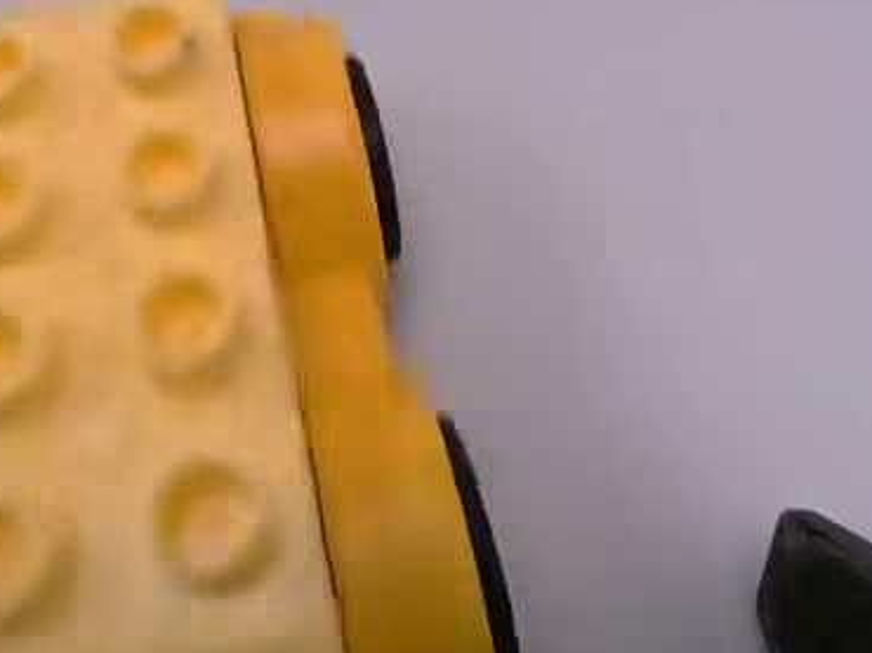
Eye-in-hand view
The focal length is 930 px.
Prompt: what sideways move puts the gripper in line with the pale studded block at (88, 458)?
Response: left 18 millimeters

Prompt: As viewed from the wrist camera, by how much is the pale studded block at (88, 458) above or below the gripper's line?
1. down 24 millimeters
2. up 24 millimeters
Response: 2

